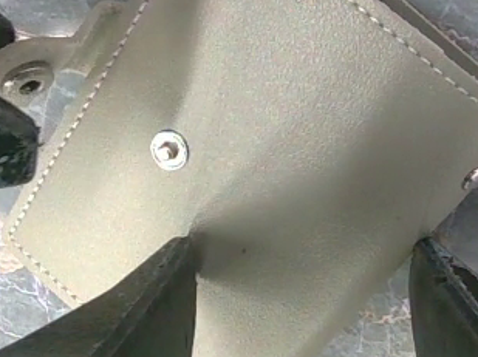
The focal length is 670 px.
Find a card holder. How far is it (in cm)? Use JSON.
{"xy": [283, 127], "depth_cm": 13.6}
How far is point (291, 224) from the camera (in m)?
0.142
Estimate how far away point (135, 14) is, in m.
0.139
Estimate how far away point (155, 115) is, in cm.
14.3
